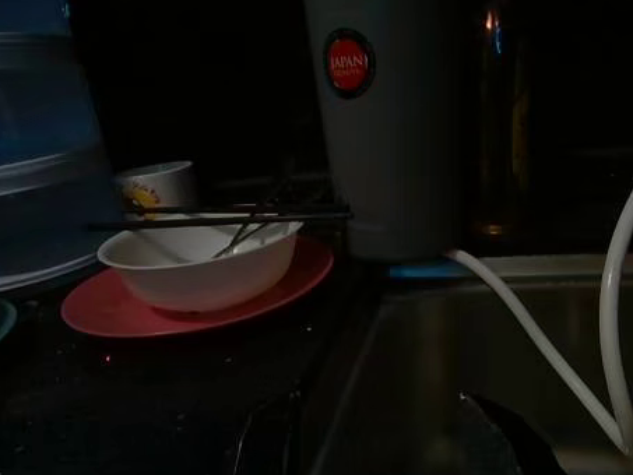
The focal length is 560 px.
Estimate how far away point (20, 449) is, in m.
0.298
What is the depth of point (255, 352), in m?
0.370
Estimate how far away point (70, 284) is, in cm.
55.3
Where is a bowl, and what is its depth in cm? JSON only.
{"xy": [161, 254], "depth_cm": 49.0}
